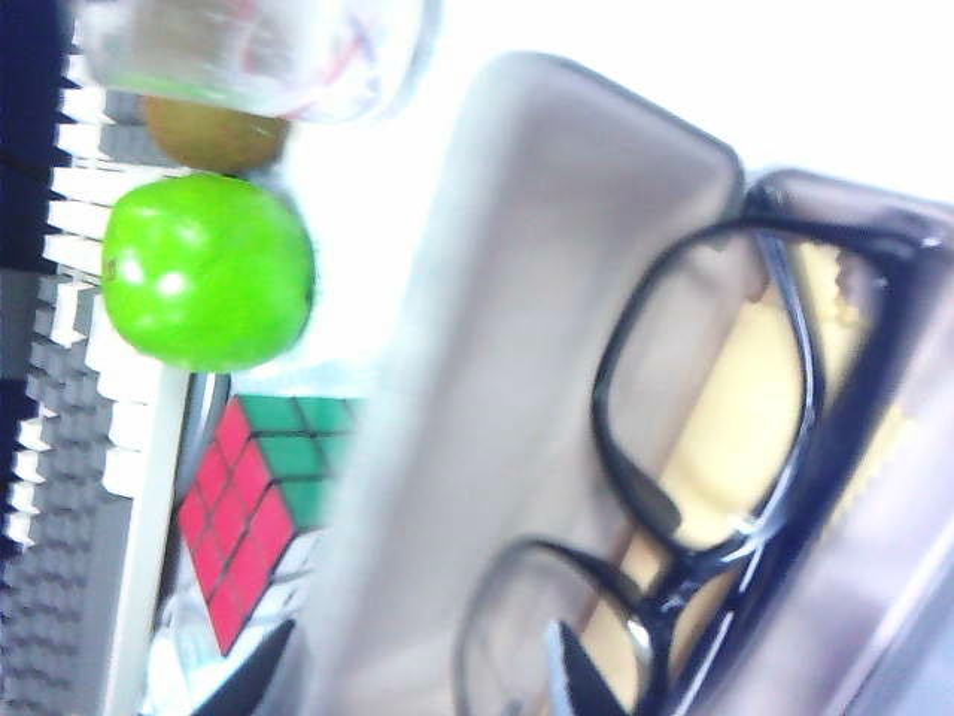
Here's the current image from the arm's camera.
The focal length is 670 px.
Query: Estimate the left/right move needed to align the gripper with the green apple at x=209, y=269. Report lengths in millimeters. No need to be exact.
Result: Seen from the wrist camera, the green apple at x=209, y=269 is offset from the fingertips by 93 millimetres left.
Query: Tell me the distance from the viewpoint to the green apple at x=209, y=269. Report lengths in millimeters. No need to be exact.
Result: The picture puts the green apple at x=209, y=269 at a depth of 243 millimetres.
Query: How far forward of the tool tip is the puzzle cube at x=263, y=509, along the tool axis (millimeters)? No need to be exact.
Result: The fingertips would draw level with the puzzle cube at x=263, y=509 after a forward move of 81 millimetres.
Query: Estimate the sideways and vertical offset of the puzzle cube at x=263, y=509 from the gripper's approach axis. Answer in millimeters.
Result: The alignment correction needed for the puzzle cube at x=263, y=509 in the end effector's frame is 55 millimetres left and 49 millimetres down.
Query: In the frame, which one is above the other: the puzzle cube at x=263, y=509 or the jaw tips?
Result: In the frame, the puzzle cube at x=263, y=509 is above the jaw tips.
